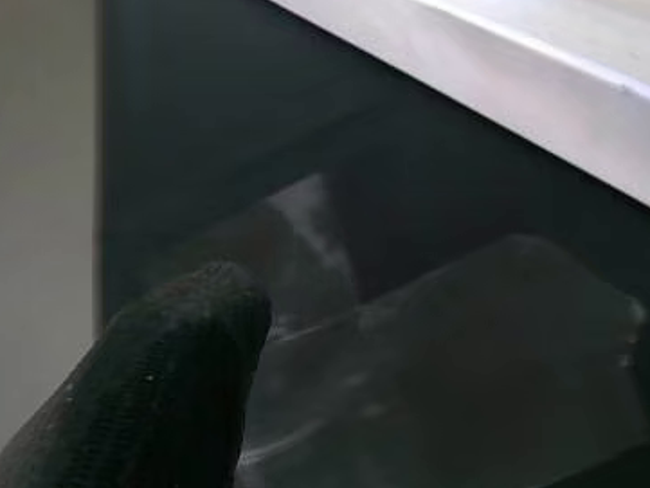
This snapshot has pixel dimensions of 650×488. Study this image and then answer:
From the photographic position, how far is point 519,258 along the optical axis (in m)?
0.189

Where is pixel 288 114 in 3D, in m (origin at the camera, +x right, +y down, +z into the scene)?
(-0.012, -0.046, 0.259)

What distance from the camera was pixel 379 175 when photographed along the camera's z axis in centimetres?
22.6

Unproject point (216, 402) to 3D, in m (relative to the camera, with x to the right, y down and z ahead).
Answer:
(-0.011, 0.017, 0.083)

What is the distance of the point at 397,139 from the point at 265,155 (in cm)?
4.7

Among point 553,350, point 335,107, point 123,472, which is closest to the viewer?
point 123,472

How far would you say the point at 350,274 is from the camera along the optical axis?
0.210 meters

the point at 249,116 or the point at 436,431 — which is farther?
the point at 249,116

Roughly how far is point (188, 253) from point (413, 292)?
79 millimetres

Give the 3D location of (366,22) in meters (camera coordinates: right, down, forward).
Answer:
(0.014, -0.073, 0.238)

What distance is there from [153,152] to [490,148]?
126 mm

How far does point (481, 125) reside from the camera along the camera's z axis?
0.220m

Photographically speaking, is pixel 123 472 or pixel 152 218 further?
pixel 152 218

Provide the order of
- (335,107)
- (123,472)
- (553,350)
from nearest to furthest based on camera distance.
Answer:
(123,472) < (553,350) < (335,107)

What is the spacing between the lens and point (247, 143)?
0.847ft

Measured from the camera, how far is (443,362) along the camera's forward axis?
0.182 metres

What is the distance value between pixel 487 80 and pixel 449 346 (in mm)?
73

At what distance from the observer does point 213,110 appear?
10.88 inches

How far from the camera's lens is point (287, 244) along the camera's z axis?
22.6 centimetres

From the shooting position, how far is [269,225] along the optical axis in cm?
23.3

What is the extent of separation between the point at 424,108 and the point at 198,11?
13.7 centimetres

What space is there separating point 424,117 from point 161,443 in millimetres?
177

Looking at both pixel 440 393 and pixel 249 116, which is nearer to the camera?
pixel 440 393
